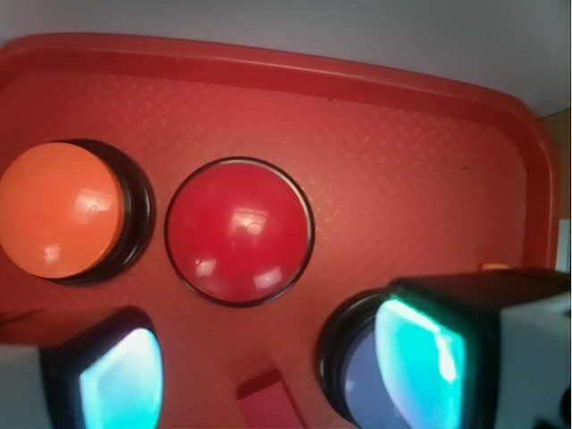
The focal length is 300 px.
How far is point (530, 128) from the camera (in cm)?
18.8
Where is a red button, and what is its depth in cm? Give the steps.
Pixel: (239, 230)
Edge pixels: (190, 177), (287, 286)
Size in the image = sqrt((287 - 190)^2 + (286 - 177)^2) = 146 px
True size ≈ 7.6 cm
Distance from the camera = focal length * true size / size in the image = 300 * 7.6 / 146 = 15.6 cm
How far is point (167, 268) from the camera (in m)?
0.18
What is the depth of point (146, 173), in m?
0.18
